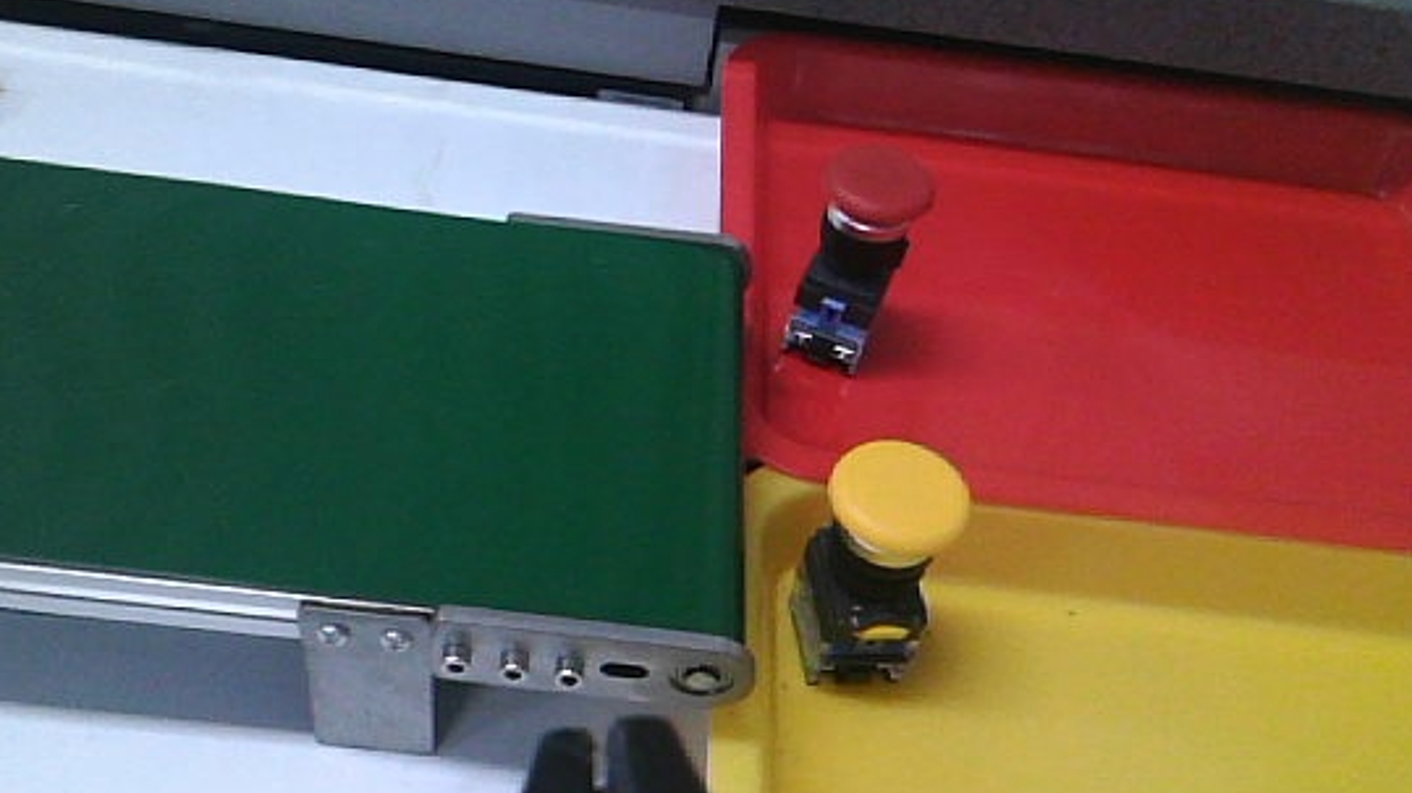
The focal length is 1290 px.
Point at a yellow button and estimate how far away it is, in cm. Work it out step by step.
Position in the image: (897, 493)
Edge pixels: (849, 452), (943, 546)
Size in the image = √((943 - 849)² + (546 - 452)²) = 133 px
Actual size ≈ 3.6 cm
Depth = focal length · actual size / size in the image = 1290 · 3.6 / 133 = 34.9 cm
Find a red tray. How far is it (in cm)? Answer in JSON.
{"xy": [1164, 310], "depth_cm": 51.9}
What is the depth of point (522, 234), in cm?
40.9
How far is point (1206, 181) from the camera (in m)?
0.577
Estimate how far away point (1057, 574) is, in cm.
41.8
